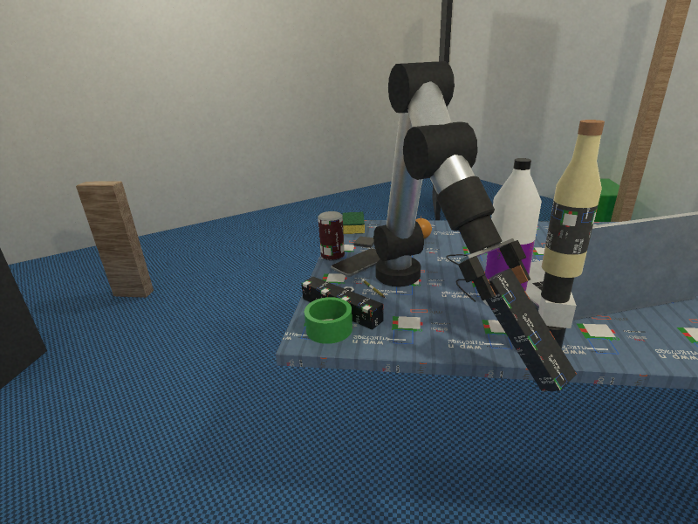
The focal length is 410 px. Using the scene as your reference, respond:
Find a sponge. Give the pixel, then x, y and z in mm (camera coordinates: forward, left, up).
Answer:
(353, 223), at (1291, -15, 121)

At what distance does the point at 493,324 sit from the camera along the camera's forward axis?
33.17 inches

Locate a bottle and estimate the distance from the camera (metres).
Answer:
[575,206], 0.603 metres

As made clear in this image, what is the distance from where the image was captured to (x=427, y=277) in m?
1.031

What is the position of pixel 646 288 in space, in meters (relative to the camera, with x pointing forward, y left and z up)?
(0.835, -0.599, -0.054)

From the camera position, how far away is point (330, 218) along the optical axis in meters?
1.084

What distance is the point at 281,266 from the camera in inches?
100.76

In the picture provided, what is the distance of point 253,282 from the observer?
7.852 feet

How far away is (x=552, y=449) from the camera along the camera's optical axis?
4.324ft

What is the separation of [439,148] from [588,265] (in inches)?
14.40

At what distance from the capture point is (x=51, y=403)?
5.235ft

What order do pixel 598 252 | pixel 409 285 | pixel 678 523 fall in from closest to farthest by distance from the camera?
1. pixel 598 252
2. pixel 409 285
3. pixel 678 523

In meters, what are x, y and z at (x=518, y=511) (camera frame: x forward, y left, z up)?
(1.146, -0.470, -0.689)

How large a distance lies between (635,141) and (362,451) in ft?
7.549

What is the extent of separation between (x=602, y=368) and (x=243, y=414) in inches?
47.04

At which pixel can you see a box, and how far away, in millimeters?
(529, 333), 624 millimeters

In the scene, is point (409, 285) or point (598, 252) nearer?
point (598, 252)

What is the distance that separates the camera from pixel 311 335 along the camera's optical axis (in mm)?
816

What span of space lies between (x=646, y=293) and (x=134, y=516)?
1.425 metres

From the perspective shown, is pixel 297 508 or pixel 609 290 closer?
pixel 609 290
